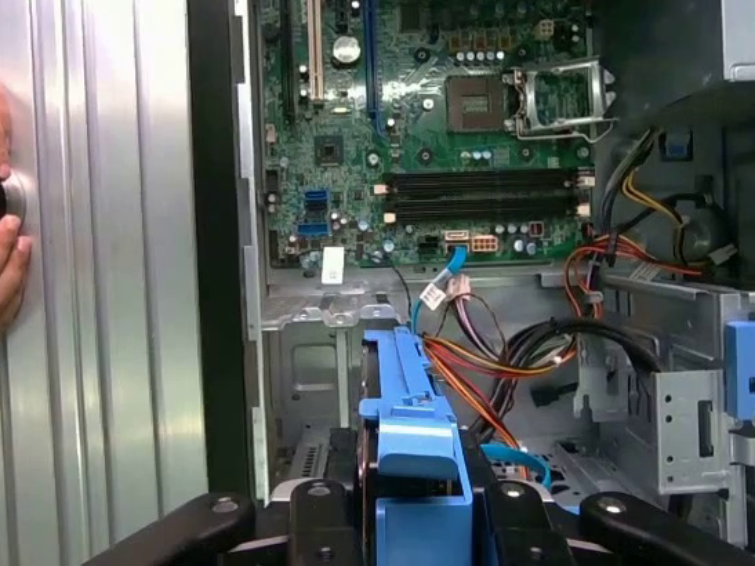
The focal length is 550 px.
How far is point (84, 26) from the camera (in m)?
0.422
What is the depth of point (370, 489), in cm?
12.1
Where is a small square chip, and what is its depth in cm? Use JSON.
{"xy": [474, 95], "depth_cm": 40.7}
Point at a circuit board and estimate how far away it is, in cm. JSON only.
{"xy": [388, 55], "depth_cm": 40.7}
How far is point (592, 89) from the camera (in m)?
0.386
